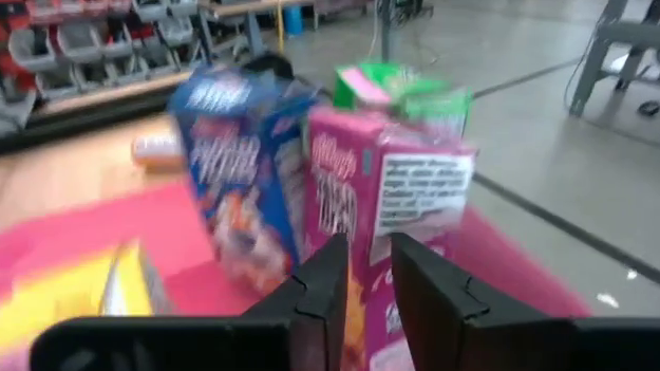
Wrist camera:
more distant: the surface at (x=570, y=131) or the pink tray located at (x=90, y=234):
the surface at (x=570, y=131)
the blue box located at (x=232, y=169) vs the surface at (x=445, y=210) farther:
the blue box located at (x=232, y=169)
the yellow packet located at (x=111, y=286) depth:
81 millimetres
